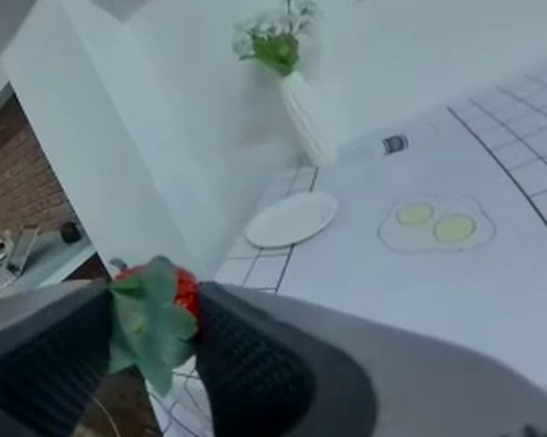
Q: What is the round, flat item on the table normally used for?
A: Serving food
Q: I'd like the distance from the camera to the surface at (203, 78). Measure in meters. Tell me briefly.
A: Roughly 0.716 meters from the viewpoint.
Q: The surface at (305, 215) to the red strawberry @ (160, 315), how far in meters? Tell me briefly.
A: roughly 0.432 meters
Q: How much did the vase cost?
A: I can't tell the vase's price from the photo.
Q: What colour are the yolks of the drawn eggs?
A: The yolks of the drawn eggs are pale yellow.
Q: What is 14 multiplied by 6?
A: 14 multiplied by 6 is 84.
